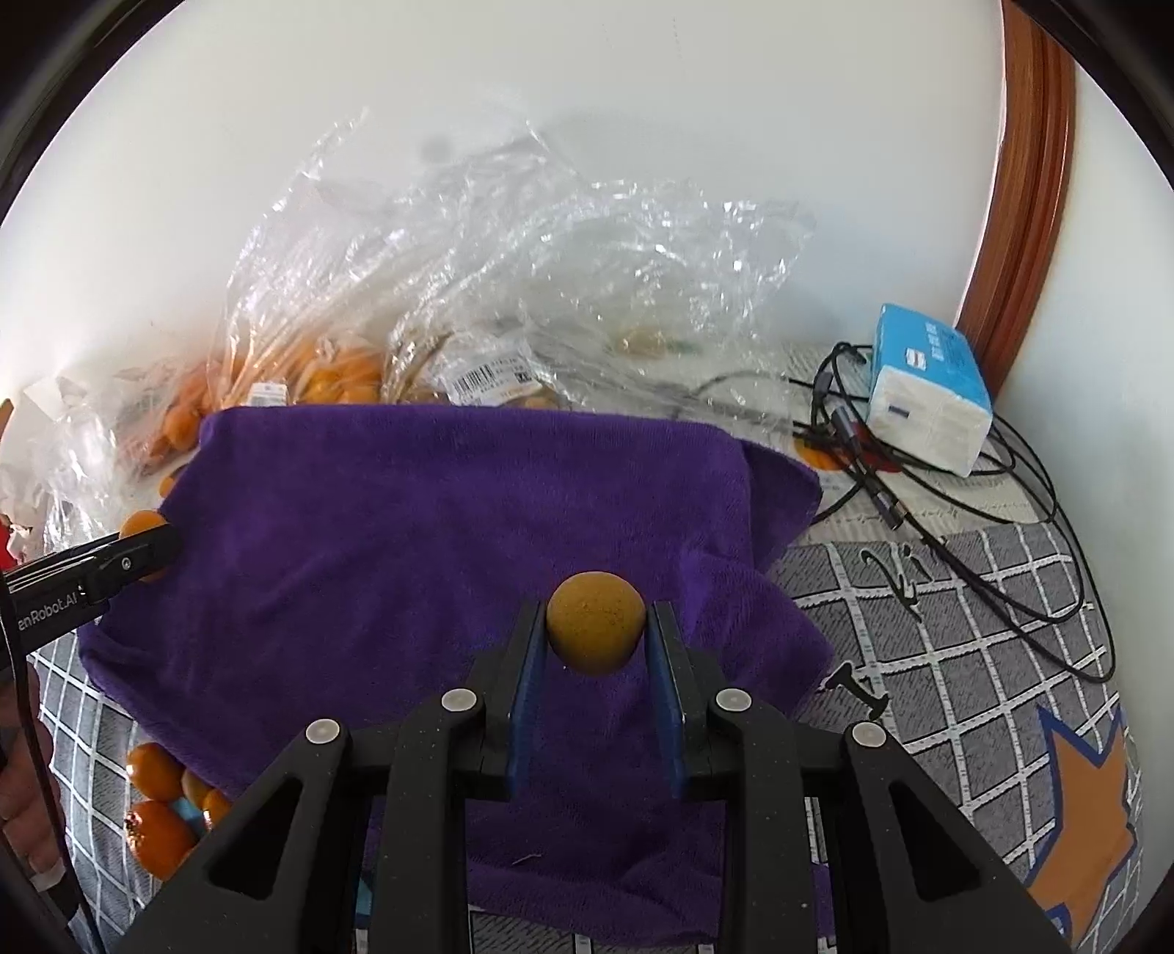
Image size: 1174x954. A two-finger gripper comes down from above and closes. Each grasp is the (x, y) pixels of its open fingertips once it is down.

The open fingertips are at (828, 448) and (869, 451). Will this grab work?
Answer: Yes

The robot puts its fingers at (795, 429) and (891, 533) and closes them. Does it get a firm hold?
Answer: No

